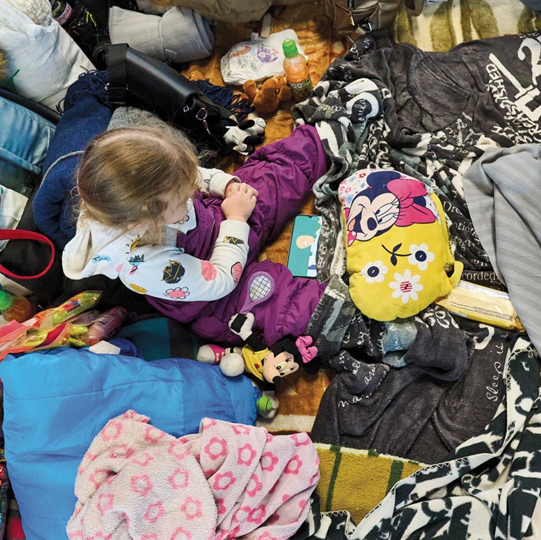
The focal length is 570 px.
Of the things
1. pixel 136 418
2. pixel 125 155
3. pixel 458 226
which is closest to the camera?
pixel 125 155

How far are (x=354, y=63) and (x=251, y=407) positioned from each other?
0.96 m

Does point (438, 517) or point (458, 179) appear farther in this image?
point (458, 179)

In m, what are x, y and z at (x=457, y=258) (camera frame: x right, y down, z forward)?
(0.45, -0.03, 1.37)

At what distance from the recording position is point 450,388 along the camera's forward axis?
127 centimetres

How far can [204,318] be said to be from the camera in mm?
1341

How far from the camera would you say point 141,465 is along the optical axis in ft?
3.41

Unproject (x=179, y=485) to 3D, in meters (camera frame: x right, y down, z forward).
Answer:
(-0.16, 0.39, 1.04)

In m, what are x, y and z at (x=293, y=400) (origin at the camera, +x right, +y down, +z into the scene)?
(0.05, 0.30, 1.34)

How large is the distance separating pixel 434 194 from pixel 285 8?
2.64 ft

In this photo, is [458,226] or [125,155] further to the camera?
[458,226]

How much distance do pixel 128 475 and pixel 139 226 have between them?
45 cm

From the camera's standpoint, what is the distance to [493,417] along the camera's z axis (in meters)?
1.22

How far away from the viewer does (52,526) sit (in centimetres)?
113

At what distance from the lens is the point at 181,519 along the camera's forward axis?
1.02m

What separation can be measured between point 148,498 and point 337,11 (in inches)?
51.9

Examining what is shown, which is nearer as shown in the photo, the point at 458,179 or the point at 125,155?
the point at 125,155

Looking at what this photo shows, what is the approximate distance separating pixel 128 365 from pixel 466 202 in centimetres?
87

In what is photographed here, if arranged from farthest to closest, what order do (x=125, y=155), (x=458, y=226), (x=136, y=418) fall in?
(x=458, y=226) → (x=136, y=418) → (x=125, y=155)

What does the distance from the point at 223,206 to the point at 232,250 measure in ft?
0.45

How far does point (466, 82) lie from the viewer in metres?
1.52

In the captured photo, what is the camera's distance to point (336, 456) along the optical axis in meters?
1.20

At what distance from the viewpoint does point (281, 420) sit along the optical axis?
4.38 ft
